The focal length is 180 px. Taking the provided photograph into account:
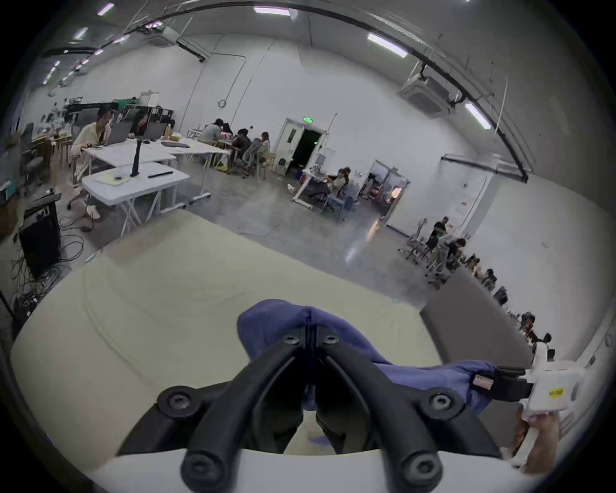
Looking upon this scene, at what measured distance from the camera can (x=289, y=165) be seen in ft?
20.428

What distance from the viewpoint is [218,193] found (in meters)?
2.743

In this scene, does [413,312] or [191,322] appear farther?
[413,312]

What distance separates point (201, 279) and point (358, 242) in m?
3.393

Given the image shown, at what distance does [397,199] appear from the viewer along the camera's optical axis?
6485mm

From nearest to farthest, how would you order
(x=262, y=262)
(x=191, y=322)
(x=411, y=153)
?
(x=191, y=322), (x=262, y=262), (x=411, y=153)

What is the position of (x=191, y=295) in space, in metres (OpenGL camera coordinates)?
(-0.460, -0.190, -0.607)

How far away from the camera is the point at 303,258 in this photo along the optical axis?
2.237 meters

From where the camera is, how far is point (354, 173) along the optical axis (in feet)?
20.222

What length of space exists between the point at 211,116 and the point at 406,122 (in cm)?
742.8

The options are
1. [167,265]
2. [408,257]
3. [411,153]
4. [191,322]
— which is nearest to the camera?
[191,322]

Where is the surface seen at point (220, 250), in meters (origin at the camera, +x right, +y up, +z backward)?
(-0.473, -0.017, -0.917)

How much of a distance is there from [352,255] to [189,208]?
8.330 ft

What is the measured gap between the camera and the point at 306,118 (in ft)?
17.713

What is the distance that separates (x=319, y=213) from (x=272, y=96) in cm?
494.2

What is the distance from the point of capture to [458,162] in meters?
4.549

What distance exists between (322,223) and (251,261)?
285.3 centimetres

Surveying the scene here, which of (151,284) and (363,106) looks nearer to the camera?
(151,284)

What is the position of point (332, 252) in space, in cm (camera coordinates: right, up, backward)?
(36.7, -7.7, -275.4)

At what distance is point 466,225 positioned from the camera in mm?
5334

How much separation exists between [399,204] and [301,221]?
5.098 metres

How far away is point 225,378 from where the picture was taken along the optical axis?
0.420 m
